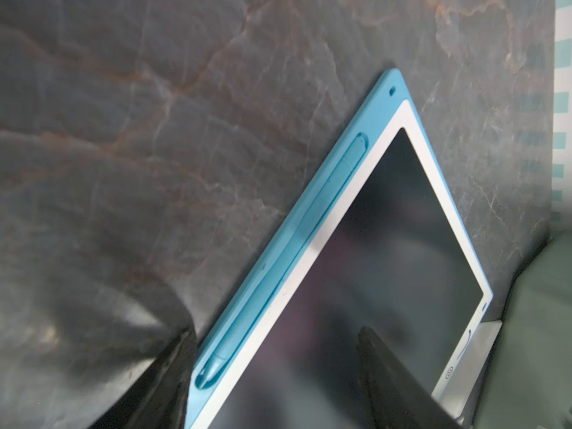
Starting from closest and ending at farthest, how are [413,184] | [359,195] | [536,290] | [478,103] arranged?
[359,195] < [413,184] < [478,103] < [536,290]

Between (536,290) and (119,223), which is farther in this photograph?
(536,290)

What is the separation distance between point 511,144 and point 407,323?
0.172m

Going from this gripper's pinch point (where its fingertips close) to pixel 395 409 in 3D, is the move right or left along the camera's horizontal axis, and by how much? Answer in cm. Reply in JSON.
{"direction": "right", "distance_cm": 3.5}

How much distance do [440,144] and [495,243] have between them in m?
0.178

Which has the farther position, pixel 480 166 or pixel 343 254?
pixel 480 166

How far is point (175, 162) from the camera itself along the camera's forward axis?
0.241ft

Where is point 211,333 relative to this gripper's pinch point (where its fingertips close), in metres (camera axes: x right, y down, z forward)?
(-0.025, -0.003, 0.001)

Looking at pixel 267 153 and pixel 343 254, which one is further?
pixel 343 254

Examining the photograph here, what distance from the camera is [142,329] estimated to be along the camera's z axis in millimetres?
82

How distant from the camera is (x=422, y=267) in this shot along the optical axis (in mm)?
176

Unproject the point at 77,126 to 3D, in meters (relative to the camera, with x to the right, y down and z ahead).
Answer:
(-0.054, -0.021, 0.059)

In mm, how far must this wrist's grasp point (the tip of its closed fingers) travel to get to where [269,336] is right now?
16

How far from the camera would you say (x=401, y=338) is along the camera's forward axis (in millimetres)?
186

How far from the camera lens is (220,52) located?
0.237 ft

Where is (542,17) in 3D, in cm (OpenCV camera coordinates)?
(19.0, -13.7, 18.5)

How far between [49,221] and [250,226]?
5.9cm

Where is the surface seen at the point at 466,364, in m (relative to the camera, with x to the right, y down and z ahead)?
(0.236, 0.184, 0.330)

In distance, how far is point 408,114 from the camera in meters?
0.125

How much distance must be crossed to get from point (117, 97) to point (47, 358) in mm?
75

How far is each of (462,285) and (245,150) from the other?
9.61 inches

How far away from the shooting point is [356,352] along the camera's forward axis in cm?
15.6

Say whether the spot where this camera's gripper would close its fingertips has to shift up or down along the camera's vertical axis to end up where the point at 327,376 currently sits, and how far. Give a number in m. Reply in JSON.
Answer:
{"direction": "down", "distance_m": 0.041}

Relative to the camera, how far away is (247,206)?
0.091m

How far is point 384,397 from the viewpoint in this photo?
76mm

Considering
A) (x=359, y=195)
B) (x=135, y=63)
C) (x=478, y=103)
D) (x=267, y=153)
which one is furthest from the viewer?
(x=478, y=103)
